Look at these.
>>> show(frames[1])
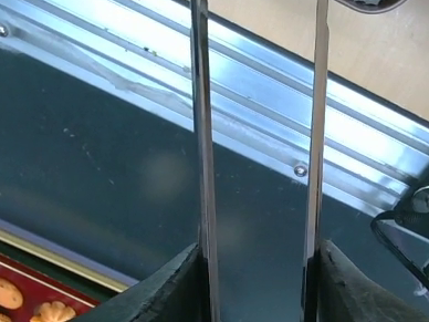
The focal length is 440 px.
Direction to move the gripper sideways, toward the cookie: left.
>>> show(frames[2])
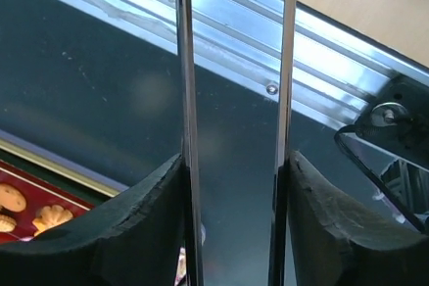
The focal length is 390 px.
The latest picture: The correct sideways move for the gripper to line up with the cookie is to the left.
